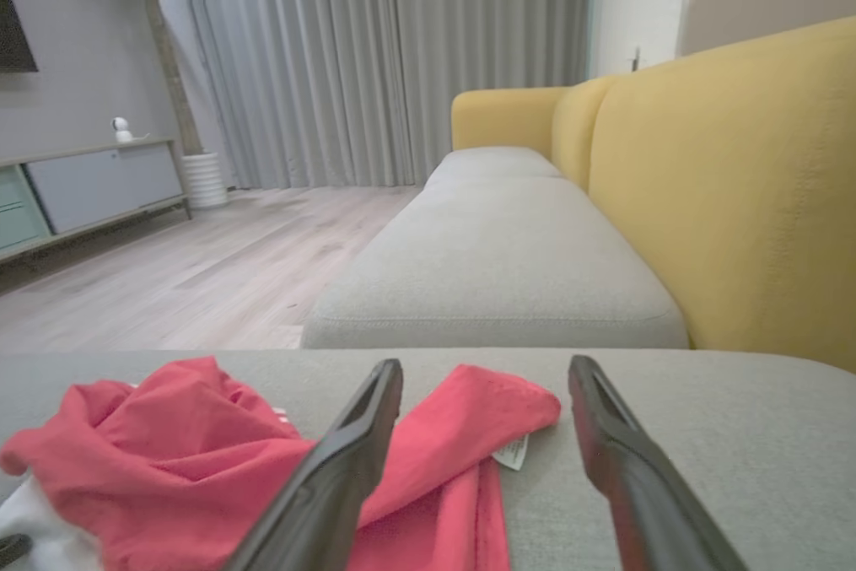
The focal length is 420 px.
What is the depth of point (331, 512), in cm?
6.9
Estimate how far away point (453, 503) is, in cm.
21.0
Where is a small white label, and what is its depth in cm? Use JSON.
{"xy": [513, 450], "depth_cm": 26.8}
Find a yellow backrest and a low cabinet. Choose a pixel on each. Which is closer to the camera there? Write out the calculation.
Yellow backrest: pixel (784, 185), depth ~ 44.2 cm
Low cabinet: pixel (67, 185), depth ~ 182.5 cm
Compare the depths: 44.2 < 182.5
Closer to the camera: yellow backrest
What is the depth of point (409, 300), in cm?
58.0
